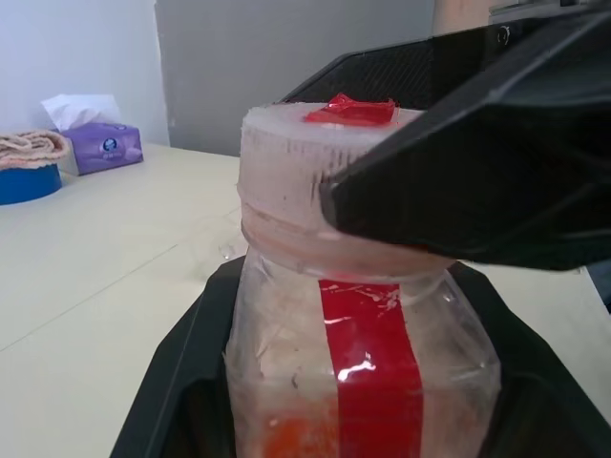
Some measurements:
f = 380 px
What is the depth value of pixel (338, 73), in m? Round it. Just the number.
0.09

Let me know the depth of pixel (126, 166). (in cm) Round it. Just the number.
65

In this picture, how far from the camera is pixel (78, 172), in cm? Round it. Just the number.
59

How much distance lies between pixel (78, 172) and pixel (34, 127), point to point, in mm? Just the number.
107

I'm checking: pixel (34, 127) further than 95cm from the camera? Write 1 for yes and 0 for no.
0

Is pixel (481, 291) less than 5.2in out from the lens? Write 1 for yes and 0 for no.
1

